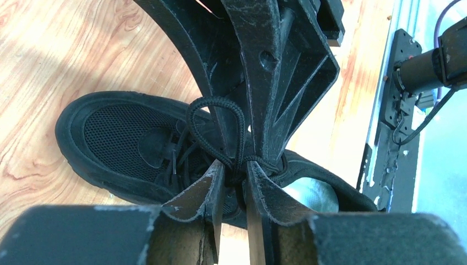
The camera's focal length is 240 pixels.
The forward distance from the fingertips along the gripper's pointing direction to the shoe seen at (122, 130) is 1.2 in.
Relative to the end effector, the shoe seen at (122, 130) falls on the left.
